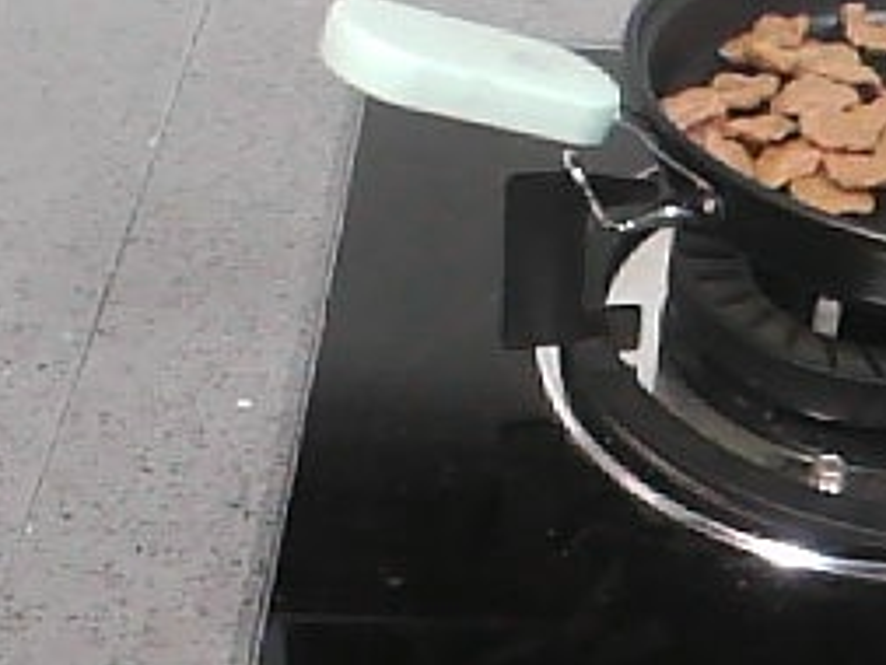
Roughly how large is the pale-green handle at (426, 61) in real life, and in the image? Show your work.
Actual span: about 6.3 cm
Edges: (322, 34), (617, 111)
Apparent span = sqrt((617 - 322)^2 + (111 - 34)^2) = 305 px
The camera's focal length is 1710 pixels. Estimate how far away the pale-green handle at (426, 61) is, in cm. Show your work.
Depth = focal length * actual span / apparent span = 1710 * 6.3 / 305 = 35.3 cm
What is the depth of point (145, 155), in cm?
53.1
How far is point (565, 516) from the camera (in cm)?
41.9
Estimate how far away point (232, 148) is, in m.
0.537
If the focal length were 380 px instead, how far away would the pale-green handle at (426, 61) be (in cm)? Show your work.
Depth = focal length * actual span / apparent span = 380 * 6.3 / 305 = 7.8 cm
